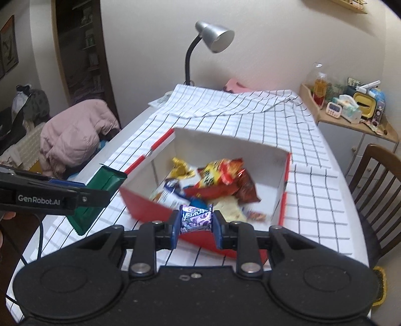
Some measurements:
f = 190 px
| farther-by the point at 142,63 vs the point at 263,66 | 14.5 cm. |
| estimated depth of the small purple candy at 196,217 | 14.7 cm. |
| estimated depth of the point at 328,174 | 42.5 cm. |
